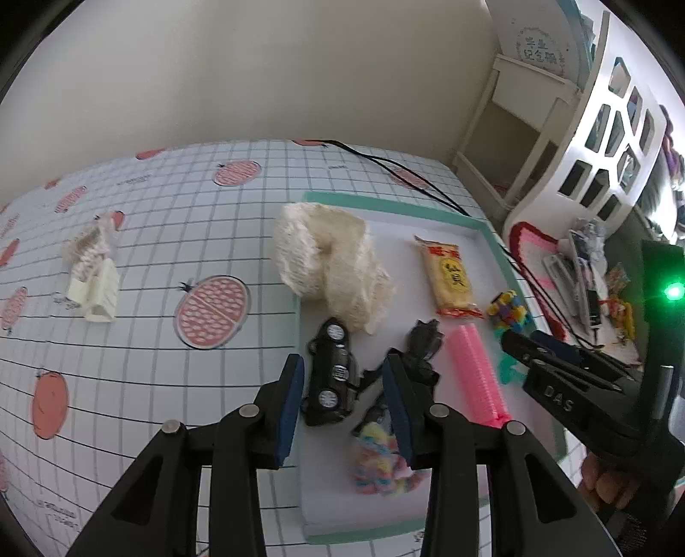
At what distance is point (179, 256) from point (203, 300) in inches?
2.42

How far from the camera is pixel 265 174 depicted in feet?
1.04

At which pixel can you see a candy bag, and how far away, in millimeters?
(450, 278), 224 millimeters

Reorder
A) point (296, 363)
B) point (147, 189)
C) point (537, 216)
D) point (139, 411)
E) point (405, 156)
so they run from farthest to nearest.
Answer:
point (405, 156) → point (537, 216) → point (147, 189) → point (139, 411) → point (296, 363)

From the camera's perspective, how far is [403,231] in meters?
0.29

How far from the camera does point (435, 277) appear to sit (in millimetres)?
231

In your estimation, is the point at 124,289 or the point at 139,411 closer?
the point at 139,411

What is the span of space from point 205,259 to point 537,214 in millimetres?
451

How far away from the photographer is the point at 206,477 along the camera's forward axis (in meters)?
0.13

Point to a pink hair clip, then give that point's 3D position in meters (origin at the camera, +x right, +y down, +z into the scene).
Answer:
(475, 373), at (0.106, 0.061, 0.181)

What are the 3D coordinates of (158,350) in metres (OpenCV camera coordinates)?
(-0.143, 0.043, 0.166)

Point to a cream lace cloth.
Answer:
(330,266)

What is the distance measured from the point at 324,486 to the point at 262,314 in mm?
138

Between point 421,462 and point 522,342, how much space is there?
14.6 cm

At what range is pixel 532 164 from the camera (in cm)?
31.0

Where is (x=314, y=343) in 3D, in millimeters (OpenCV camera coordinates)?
(-18, 32, 174)

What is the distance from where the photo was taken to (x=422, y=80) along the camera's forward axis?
14.69 inches

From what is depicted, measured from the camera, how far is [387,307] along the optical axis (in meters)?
0.21

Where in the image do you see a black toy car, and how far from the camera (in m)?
(332, 377), 0.151 m

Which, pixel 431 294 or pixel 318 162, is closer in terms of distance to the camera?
pixel 431 294

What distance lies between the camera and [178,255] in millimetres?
219

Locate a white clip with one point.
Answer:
(96, 287)
